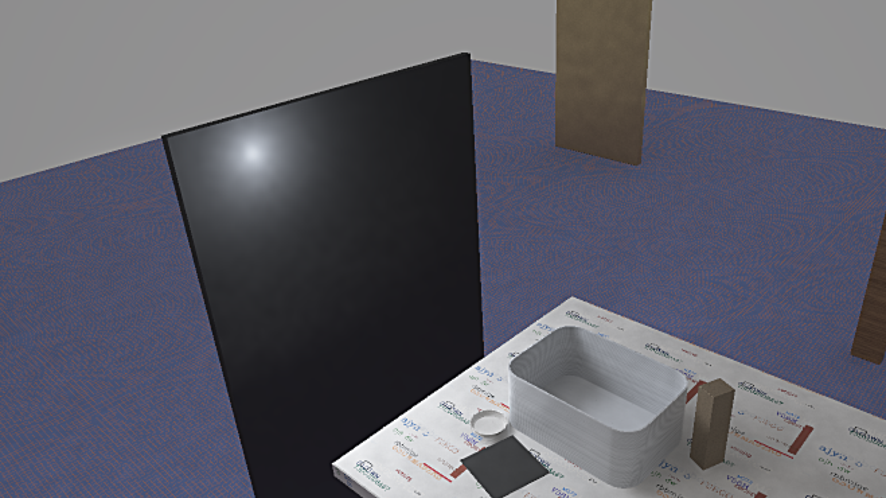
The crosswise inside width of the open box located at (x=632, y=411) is 182 millimetres.
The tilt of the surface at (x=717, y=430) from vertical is 0°.
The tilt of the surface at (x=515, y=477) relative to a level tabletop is 0°.
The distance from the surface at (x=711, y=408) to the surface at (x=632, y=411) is 206 millimetres.
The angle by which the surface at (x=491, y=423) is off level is 2°.
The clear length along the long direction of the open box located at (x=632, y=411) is 257 millimetres.
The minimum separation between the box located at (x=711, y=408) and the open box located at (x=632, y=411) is 28 millimetres.
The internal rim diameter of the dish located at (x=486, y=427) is 61 millimetres.
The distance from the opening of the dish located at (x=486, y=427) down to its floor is 10 millimetres.
